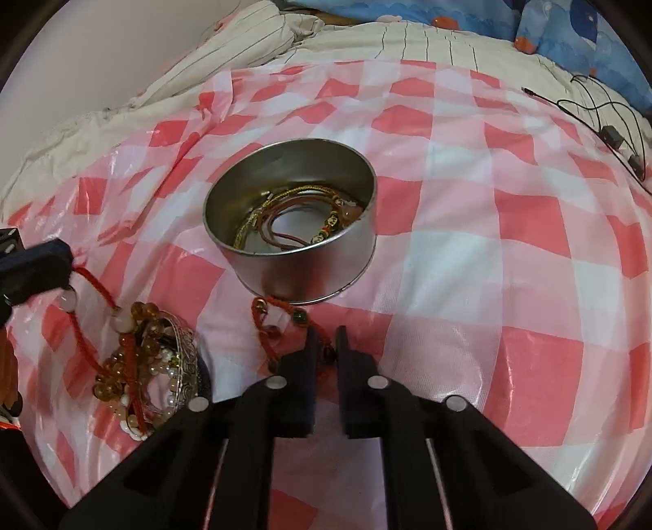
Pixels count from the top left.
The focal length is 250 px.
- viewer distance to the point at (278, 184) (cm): 18
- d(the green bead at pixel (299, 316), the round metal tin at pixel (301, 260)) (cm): 4
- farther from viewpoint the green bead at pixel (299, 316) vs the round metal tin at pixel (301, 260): green bead
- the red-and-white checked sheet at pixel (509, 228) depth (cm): 12
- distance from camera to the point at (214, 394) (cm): 12
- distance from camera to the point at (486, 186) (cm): 15
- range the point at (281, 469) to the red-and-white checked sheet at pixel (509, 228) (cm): 19
